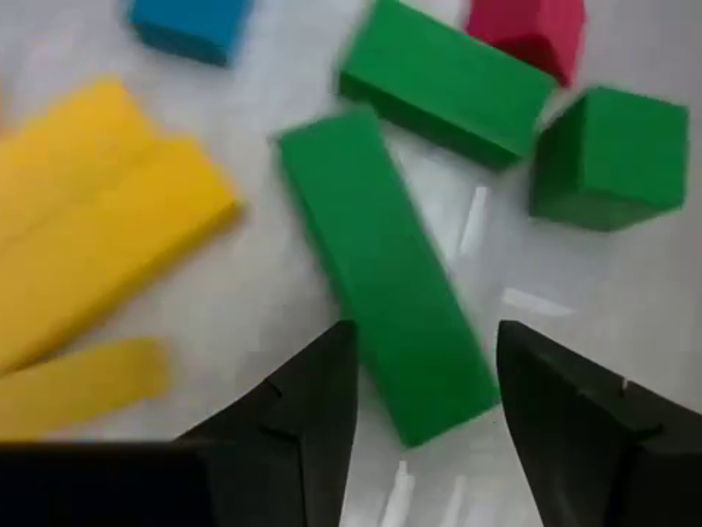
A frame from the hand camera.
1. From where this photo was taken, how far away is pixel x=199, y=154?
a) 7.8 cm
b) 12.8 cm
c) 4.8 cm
b) 12.8 cm
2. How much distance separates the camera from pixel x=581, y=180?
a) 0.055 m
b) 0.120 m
b) 0.120 m
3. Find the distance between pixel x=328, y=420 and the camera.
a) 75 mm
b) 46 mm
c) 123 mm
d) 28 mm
a) 75 mm
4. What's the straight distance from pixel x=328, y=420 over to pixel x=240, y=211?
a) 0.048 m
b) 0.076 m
b) 0.076 m
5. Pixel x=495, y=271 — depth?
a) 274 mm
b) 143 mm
b) 143 mm
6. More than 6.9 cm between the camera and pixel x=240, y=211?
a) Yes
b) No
a) Yes
